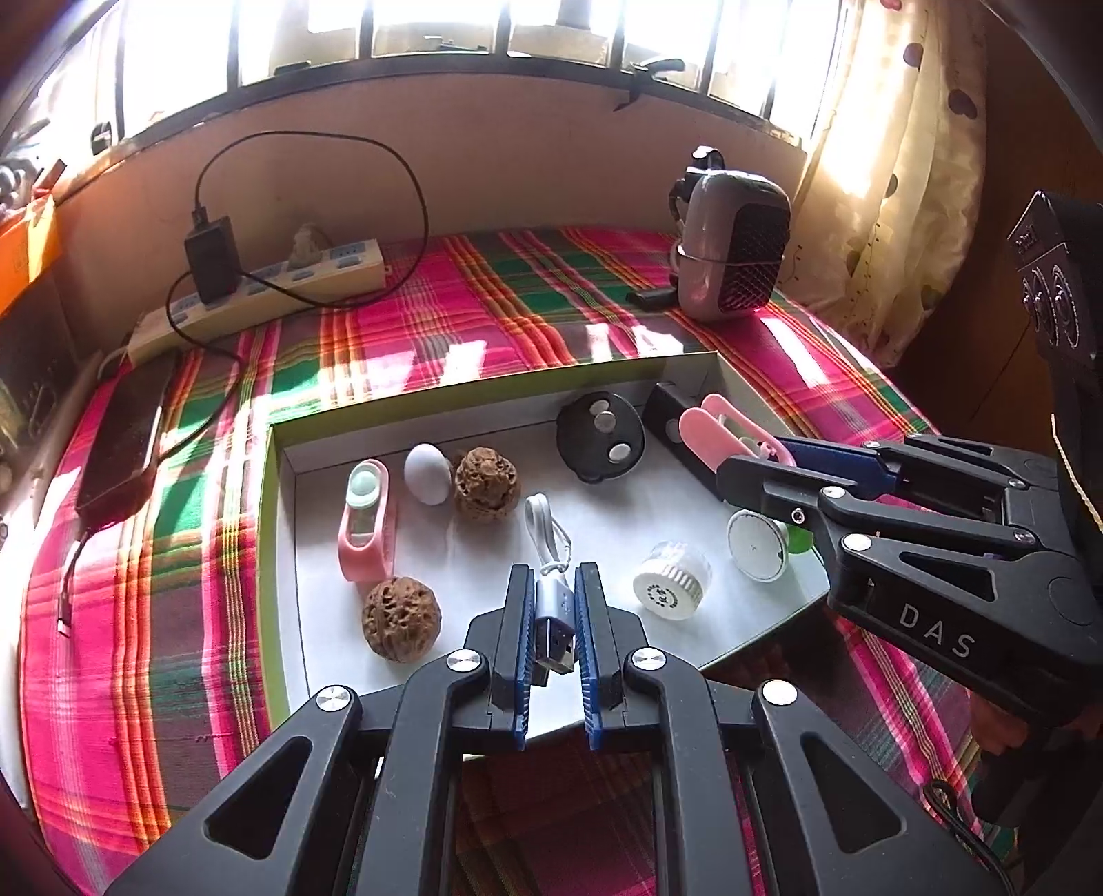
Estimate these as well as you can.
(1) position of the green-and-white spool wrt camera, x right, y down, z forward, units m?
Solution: [0.087, 0.032, 0.162]
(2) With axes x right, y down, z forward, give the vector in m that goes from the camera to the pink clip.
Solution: [-0.073, 0.020, 0.154]
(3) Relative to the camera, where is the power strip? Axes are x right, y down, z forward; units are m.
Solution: [-0.182, -0.152, 0.287]
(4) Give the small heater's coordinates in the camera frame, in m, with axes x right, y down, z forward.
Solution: [0.137, -0.168, 0.266]
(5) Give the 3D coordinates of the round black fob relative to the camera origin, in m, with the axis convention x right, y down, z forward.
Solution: [0.022, -0.014, 0.198]
